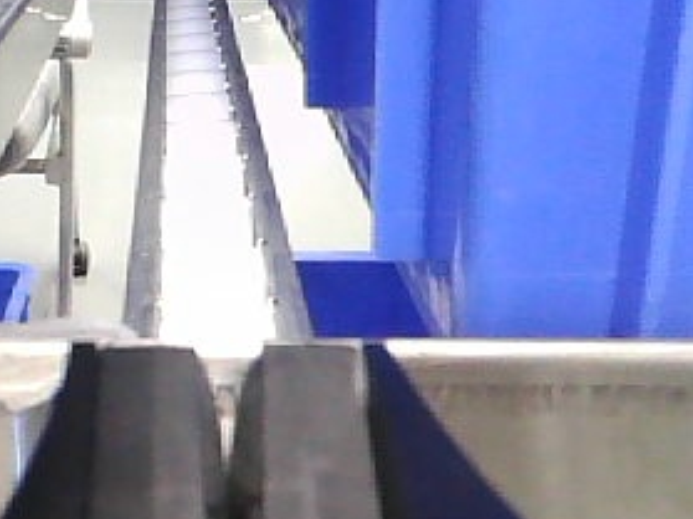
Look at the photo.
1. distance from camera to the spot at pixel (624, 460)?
About 188mm.
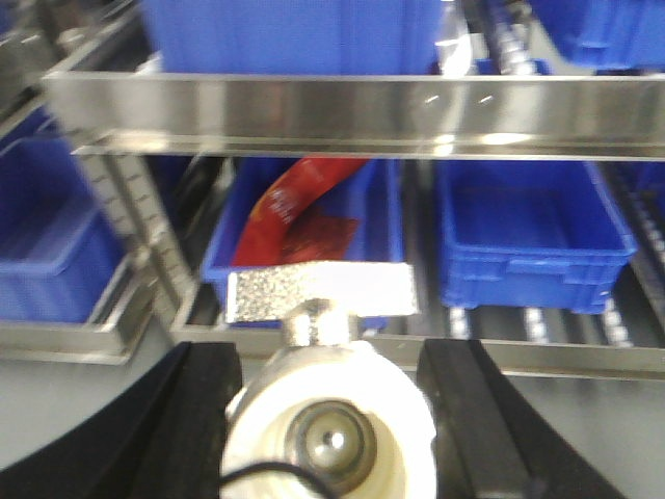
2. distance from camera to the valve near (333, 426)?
About 117mm.
